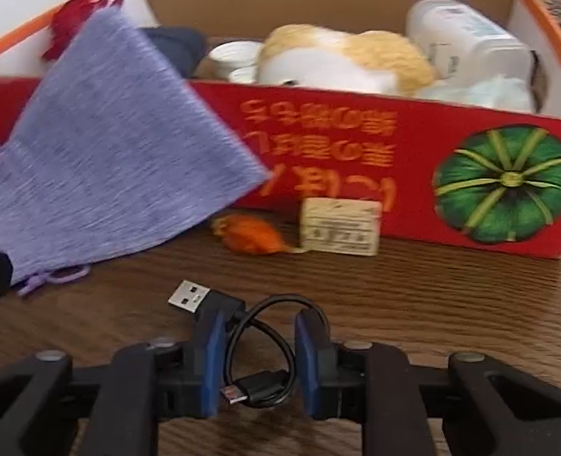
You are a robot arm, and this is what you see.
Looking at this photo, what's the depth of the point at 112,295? 8.3 inches
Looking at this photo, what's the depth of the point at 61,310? 8.0 inches
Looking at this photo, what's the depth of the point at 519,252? 8.4 inches
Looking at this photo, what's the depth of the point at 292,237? 9.1 inches
